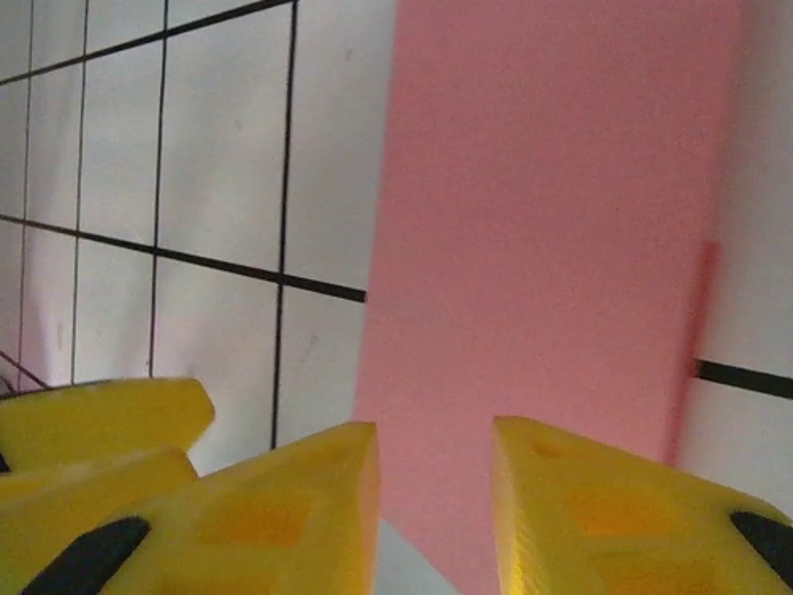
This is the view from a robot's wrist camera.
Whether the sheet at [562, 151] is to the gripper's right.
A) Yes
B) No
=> A) Yes
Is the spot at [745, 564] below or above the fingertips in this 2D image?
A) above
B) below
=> B) below
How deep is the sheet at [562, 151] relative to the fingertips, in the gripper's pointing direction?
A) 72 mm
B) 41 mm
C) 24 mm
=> A) 72 mm
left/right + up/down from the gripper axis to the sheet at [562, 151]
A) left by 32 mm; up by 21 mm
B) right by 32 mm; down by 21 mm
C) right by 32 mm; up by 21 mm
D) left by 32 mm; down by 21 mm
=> C) right by 32 mm; up by 21 mm
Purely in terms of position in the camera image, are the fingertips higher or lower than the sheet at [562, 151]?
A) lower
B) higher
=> A) lower
